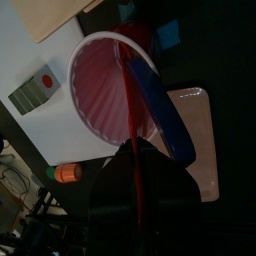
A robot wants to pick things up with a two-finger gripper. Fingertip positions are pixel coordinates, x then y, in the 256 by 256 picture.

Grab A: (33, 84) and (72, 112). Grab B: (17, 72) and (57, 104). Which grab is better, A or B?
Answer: B

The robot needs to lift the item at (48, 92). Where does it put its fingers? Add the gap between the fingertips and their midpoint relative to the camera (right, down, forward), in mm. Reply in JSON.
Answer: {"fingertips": [[26, 71], [47, 104]], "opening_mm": 61, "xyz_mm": [-190, -62, 322]}

